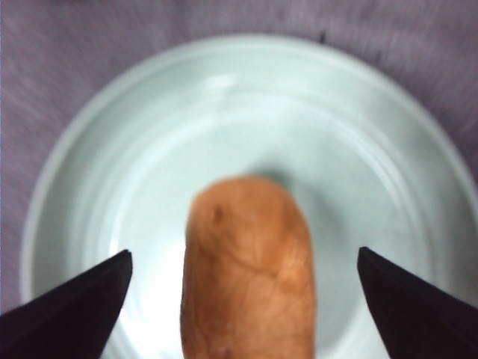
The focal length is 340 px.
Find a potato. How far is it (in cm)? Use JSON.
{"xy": [248, 303], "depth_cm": 11.3}
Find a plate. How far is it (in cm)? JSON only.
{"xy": [291, 111], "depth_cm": 16.0}
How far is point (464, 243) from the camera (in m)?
0.137
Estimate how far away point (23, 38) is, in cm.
19.6
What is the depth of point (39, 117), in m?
0.191
